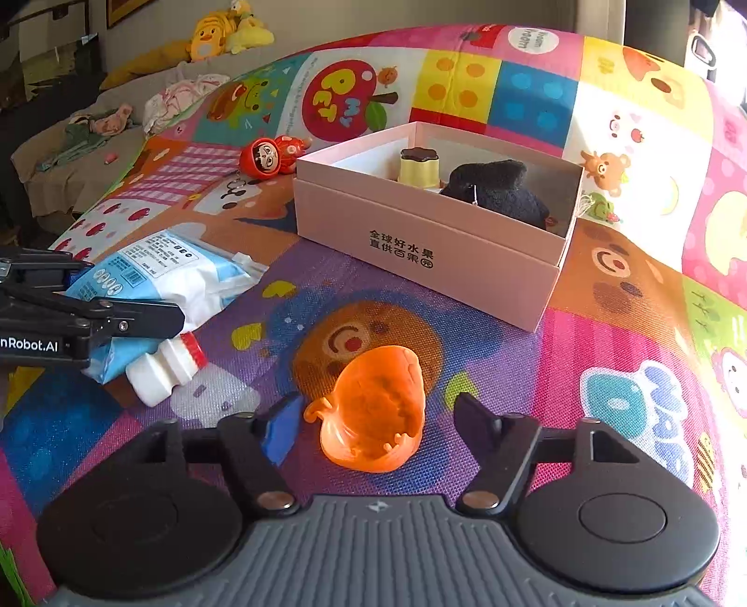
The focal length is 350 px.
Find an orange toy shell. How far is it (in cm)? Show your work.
Position in the image: (374, 411)
Opposite edges: (331, 461), (420, 368)
Size in pixels = √((420 − 331)² + (461 − 368)²) = 129 px
Physical size ≈ 4.8 cm
Depth = focal length × physical size / size in pixels = 350 × 4.8 / 129 = 13.0 cm
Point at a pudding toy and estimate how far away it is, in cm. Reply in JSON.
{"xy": [416, 166], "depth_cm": 31.6}
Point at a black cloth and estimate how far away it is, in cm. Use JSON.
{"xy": [500, 192], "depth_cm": 20.0}
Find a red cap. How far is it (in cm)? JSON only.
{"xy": [193, 349], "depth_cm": 16.5}
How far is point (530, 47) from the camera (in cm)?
32.0
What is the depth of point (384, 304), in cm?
22.4
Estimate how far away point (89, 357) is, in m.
0.101
